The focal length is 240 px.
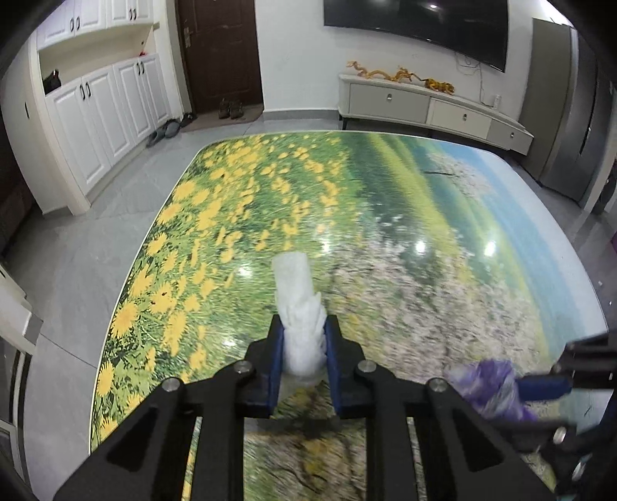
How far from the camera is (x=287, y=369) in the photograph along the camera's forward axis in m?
0.10

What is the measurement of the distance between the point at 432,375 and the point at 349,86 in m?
1.60

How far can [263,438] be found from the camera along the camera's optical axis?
0.332ft

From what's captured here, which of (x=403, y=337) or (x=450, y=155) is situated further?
(x=450, y=155)

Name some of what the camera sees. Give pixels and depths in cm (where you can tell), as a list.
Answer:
- crumpled white tissue [297, 304]: 11.1 cm
- dark door [219, 50]
- purple wrapper [488, 385]: 8.7 cm
- low TV console [428, 108]: 123.7 cm

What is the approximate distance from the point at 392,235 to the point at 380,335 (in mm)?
91

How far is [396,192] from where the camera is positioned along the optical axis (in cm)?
23.1

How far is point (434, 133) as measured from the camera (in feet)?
4.87

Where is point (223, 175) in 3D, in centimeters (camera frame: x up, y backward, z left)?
(10.4, -26.5, 10.0)

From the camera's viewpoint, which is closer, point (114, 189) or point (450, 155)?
point (450, 155)

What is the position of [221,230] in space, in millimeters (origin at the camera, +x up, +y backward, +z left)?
(27, -203, 75)

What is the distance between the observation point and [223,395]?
0.204 feet

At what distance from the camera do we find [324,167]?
26.3cm

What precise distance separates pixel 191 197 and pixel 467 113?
192.3 centimetres

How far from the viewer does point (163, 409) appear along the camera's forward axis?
0.05 metres

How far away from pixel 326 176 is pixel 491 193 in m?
0.23

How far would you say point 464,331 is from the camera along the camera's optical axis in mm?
133
